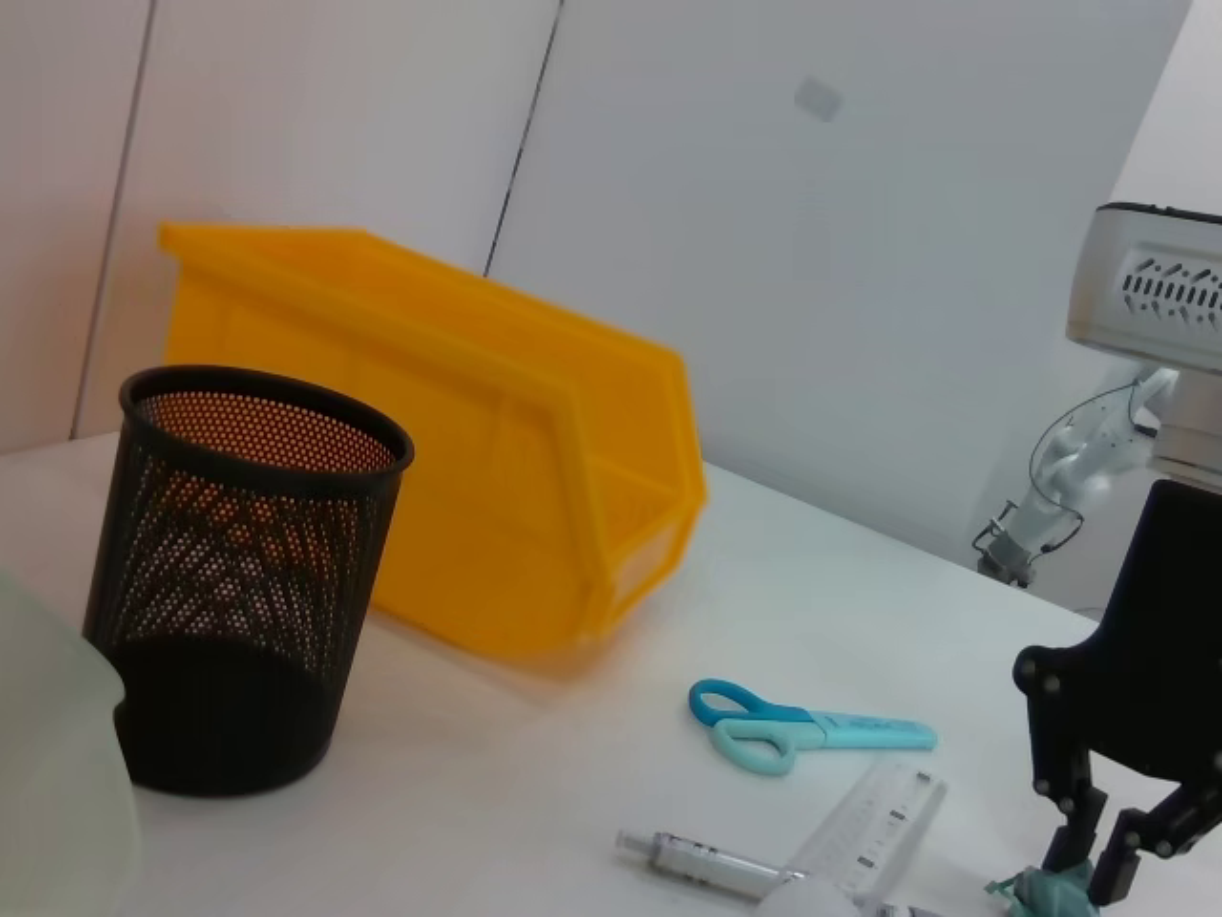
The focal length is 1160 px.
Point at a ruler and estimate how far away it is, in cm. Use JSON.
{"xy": [863, 849], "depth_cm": 39.7}
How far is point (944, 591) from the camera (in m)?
0.71
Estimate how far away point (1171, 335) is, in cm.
32.0
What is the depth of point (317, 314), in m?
0.43
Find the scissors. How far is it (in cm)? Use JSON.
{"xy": [795, 730], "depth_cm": 46.4}
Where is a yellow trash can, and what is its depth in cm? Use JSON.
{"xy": [554, 497], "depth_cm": 41.7}
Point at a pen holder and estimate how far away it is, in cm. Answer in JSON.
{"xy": [256, 478], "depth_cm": 30.0}
